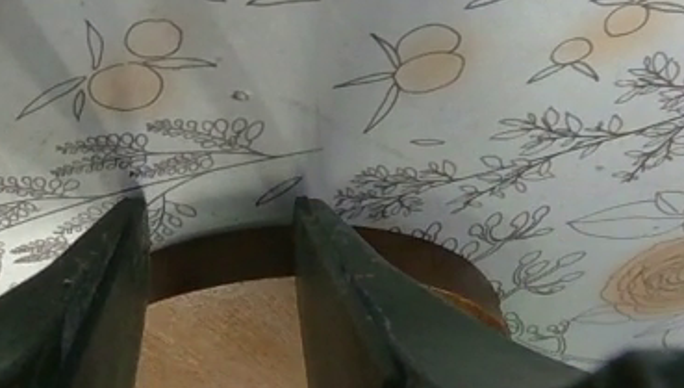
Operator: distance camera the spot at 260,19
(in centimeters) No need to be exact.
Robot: 11 cm
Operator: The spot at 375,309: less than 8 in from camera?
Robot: yes
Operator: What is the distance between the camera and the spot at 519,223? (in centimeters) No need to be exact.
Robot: 17 cm
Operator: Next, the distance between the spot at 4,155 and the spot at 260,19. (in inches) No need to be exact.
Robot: 2 in
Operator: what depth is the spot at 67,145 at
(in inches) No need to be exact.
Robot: 5 in
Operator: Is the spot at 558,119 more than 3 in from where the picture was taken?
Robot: yes
